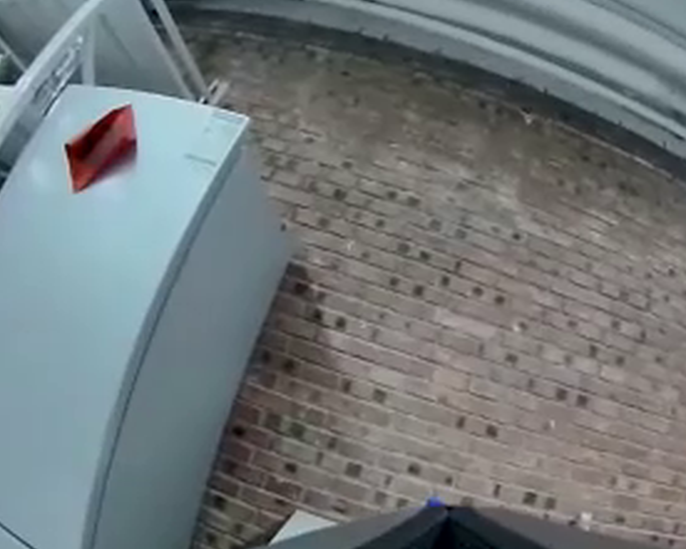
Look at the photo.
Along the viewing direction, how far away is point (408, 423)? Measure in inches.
Around 40.9 in
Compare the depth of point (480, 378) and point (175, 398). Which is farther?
Point (480, 378)
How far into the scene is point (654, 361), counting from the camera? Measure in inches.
Around 39.1 in
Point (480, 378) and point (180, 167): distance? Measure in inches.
Around 37.3 in
